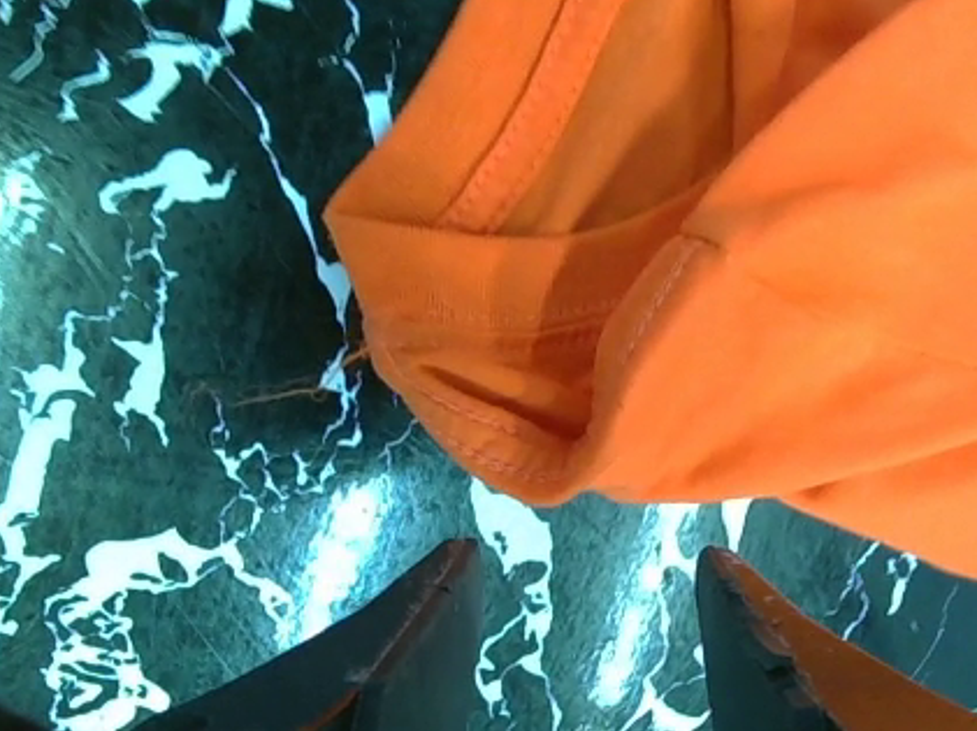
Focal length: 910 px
### Is 4 cm more than the distance from the fingertips to the orange t-shirt at (790,135)?
Options: No | Yes
No

